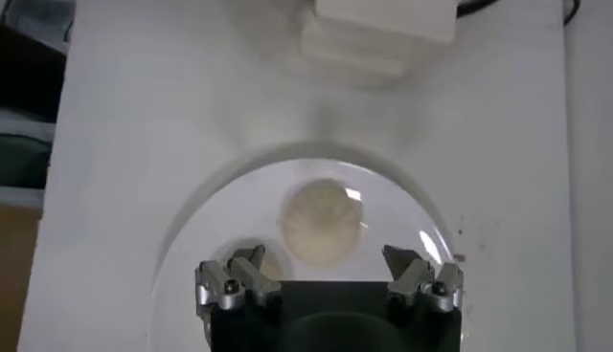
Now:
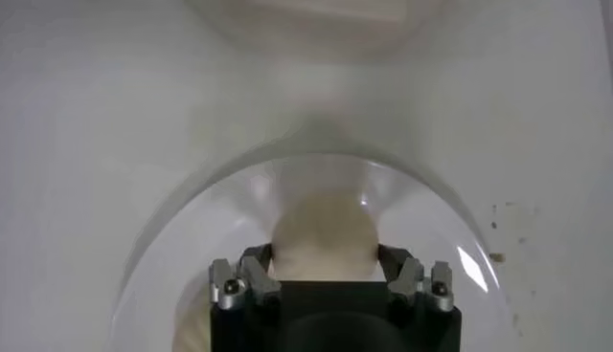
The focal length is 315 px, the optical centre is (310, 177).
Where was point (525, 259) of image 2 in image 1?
[483, 262]
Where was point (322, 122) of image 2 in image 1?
[325, 131]
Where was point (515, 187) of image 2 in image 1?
[481, 200]
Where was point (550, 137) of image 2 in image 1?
[513, 162]
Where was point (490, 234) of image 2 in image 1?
[456, 238]
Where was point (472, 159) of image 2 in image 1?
[448, 174]
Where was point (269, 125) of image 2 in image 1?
[281, 128]
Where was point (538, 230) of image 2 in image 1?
[496, 238]
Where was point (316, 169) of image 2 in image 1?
[318, 169]
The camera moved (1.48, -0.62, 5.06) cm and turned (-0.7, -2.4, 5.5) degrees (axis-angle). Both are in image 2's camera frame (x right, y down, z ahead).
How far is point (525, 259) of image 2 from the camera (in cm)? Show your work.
Match in image 1: (483, 262)
Lens distortion: small
With the camera's turn undone = (483, 262) rotated by (0.7, 2.4, -5.5) degrees = (507, 242)
Shift in x = 507 - 525 = -18 px
Pixels from centre = 507 - 310 = 197 px
Depth = (focal length · move right - pixels from centre · move ahead) / shift = (315 · 1.48 - 197 · 5.06) / (-18) = (466.2 - 996.82) / (-18) = -530.62 / (-18) = 29.5 cm
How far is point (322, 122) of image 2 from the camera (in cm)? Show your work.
Match in image 1: (325, 131)
Lens distortion: small
With the camera's turn undone = (325, 131) rotated by (0.7, 2.4, -5.5) degrees = (334, 125)
Shift in x = 334 - 322 = 12 px
Pixels from centre = 334 - 310 = 24 px
Depth = (focal length · move right - pixels from centre · move ahead) / shift = (315 · 1.48 - 24 · 5.06) / 12 = (466.2 - 121.44) / 12 = 344.76 / 12 = 28.7 cm
